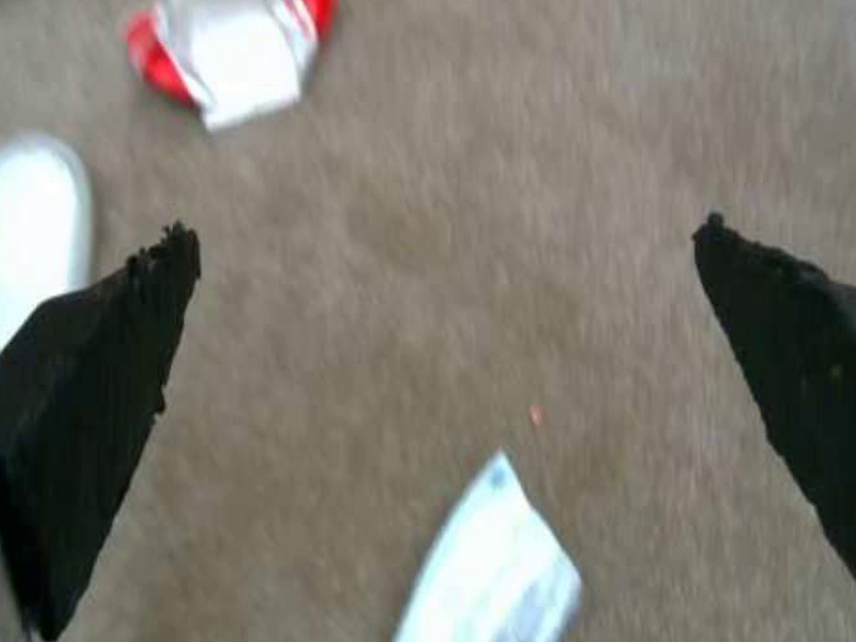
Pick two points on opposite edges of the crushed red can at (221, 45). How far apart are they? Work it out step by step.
True span ≈ 13.8 cm
Edges: (135, 69), (333, 15)
Apparent span = sqrt((333 - 135)^2 + (69 - 15)^2) = 205 px
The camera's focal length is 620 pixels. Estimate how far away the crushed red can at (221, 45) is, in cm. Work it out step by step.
Distance = focal length * true span / apparent span = 620 * 13.8 / 205 = 41.7 cm
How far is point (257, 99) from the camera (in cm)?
42.2
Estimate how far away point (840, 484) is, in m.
0.088
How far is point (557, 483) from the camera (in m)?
0.323
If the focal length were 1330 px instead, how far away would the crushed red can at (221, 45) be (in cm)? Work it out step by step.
Distance = focal length * true span / apparent span = 1330 * 13.8 / 205 = 89.5 cm
